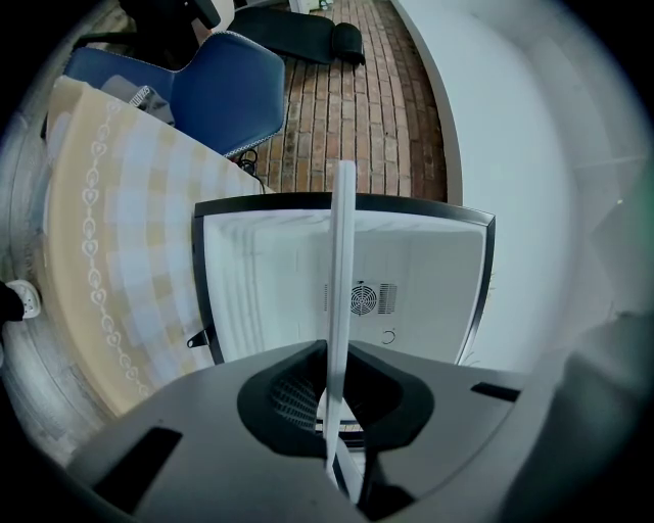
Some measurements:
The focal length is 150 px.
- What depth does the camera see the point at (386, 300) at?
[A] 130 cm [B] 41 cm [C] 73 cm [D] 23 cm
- [B]
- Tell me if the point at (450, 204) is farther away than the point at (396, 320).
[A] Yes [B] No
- [B]
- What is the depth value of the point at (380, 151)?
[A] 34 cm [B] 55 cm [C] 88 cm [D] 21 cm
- [B]
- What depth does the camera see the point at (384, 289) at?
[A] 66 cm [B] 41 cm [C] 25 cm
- [B]
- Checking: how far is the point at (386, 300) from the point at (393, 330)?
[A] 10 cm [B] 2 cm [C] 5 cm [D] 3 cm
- [A]
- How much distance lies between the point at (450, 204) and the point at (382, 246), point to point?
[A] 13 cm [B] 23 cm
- [B]
